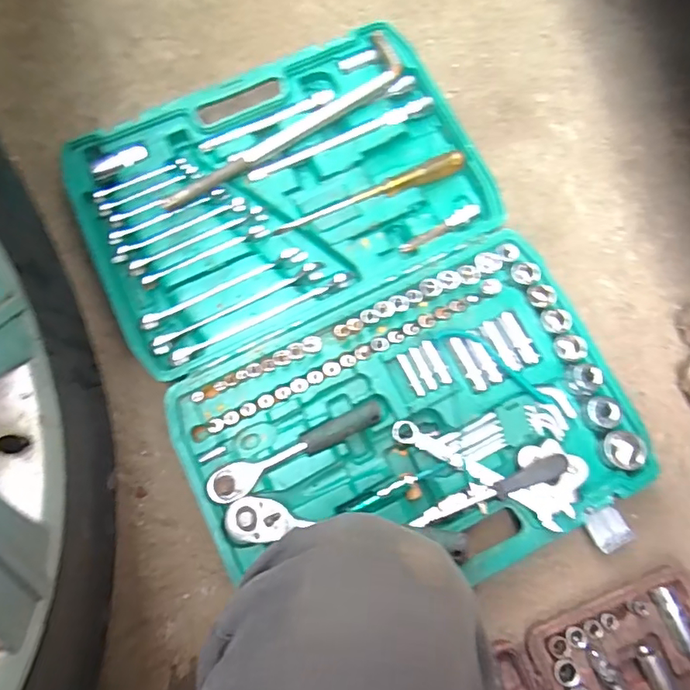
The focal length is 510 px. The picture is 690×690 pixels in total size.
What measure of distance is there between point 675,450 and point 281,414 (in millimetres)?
464

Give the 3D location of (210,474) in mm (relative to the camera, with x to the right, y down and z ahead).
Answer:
(-142, 136, 542)

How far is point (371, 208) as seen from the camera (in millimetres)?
610

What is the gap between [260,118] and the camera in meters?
0.640

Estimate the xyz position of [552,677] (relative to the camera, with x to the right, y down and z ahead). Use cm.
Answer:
(20.8, 33.3, 51.4)

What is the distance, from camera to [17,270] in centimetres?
45.9

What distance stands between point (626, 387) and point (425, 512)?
0.290 m

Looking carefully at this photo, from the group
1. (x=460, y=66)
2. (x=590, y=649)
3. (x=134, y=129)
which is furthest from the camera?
(x=460, y=66)

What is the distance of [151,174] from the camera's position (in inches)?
24.81

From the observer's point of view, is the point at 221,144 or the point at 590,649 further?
the point at 221,144

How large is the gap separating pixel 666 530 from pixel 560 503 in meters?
0.162

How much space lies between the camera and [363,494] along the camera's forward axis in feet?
1.789

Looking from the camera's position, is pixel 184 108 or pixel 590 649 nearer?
pixel 590 649

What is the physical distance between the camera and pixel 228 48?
2.318 feet

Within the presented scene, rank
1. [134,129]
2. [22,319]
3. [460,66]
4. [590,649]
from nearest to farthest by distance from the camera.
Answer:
[22,319] → [590,649] → [134,129] → [460,66]

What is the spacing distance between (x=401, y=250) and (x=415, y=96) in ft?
0.713

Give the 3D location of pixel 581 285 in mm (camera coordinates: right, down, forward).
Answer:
(293, -74, 636)

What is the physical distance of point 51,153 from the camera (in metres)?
0.667

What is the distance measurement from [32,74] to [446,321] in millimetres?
640

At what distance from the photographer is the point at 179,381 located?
555 millimetres

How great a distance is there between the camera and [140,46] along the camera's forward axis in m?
0.703

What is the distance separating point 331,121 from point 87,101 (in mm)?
328

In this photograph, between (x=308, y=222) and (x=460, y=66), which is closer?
(x=308, y=222)
